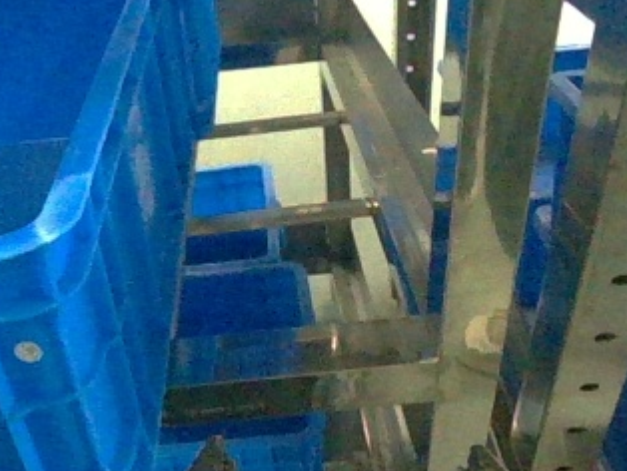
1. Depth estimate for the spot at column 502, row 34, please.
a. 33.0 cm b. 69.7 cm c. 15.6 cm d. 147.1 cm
a. 33.0 cm
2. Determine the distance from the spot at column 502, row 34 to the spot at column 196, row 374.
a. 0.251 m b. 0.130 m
a. 0.251 m
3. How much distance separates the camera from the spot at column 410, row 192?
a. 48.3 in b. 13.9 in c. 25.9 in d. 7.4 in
c. 25.9 in
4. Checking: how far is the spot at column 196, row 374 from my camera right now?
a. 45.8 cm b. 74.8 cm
a. 45.8 cm
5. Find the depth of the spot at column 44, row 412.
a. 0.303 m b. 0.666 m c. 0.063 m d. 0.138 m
a. 0.303 m
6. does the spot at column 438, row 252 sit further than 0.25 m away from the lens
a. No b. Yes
b. Yes
